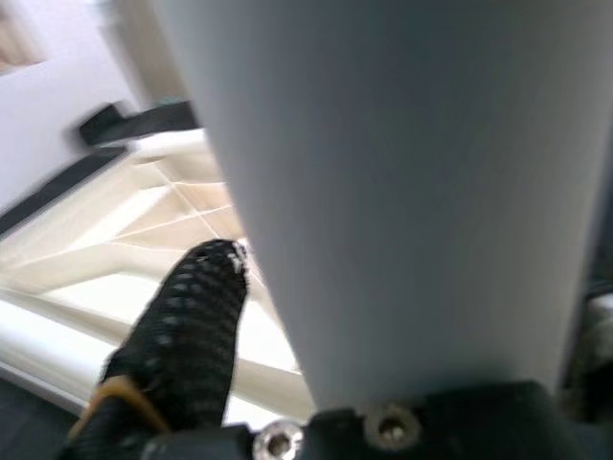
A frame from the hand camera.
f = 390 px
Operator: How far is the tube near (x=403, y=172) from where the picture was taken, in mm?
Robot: Its depth is about 48 mm.
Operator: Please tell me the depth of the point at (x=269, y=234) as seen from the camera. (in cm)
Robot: It's 6.4 cm away.
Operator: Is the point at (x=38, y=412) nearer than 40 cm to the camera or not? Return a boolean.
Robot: true
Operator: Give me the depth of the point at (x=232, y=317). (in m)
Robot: Close to 0.084 m.
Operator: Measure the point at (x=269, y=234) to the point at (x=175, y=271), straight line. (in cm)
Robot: Looks like 3.1 cm.
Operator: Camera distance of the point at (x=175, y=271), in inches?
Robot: I'd estimate 3.3 in.
